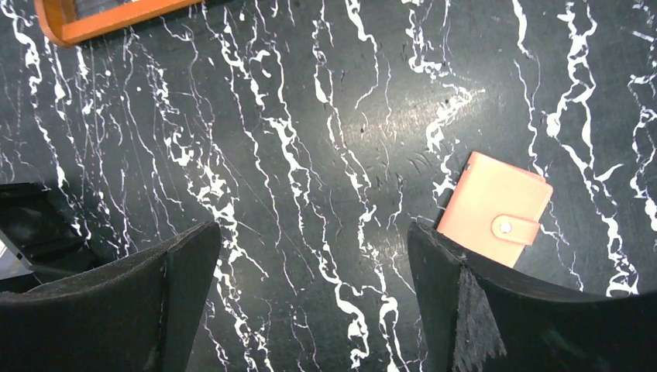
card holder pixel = (496,211)
